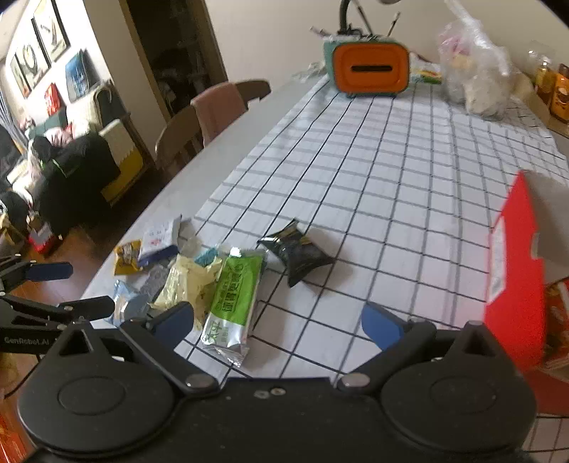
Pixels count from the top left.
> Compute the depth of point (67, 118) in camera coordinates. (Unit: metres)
1.588 m
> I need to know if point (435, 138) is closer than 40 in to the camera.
Yes
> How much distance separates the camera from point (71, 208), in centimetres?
124.2 cm
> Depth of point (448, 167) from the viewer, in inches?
13.9 in
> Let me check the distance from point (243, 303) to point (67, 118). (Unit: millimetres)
2565 mm
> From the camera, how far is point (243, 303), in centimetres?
25.4 cm
